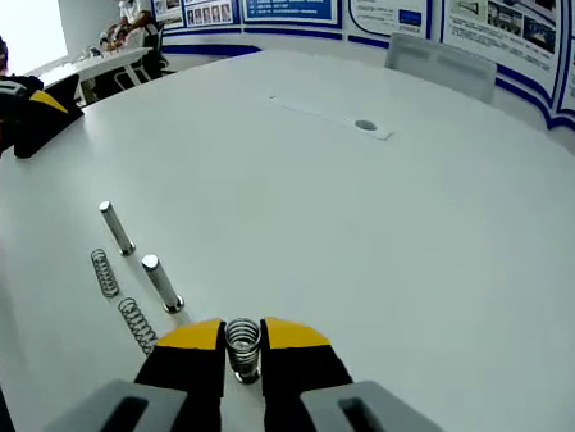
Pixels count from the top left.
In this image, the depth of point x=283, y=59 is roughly 86.5 centimeters.
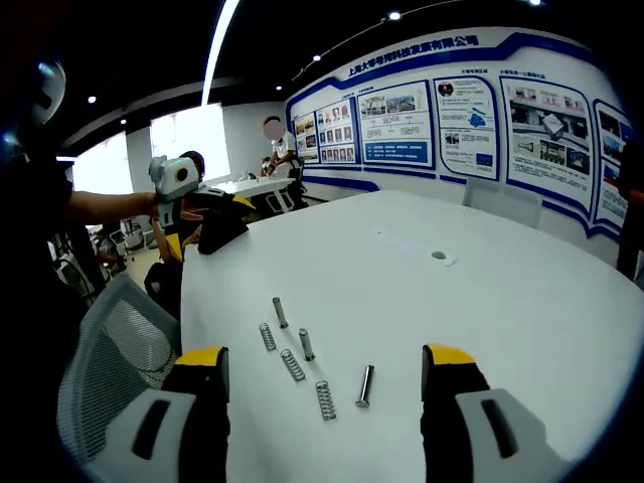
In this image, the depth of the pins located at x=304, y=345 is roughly 25.7 centimeters.
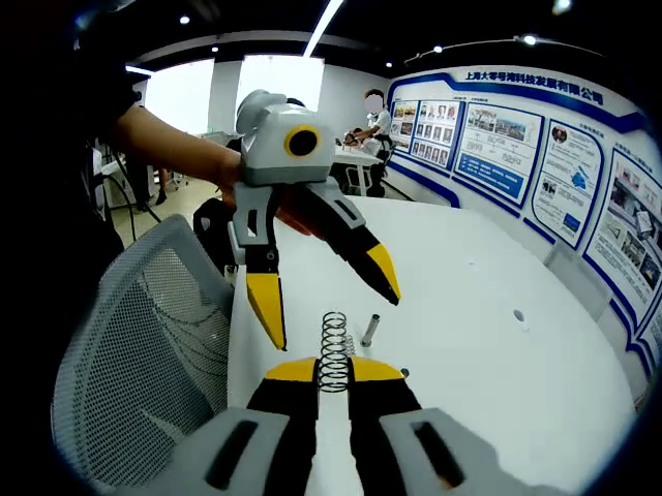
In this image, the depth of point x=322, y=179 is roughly 19.1 centimeters.
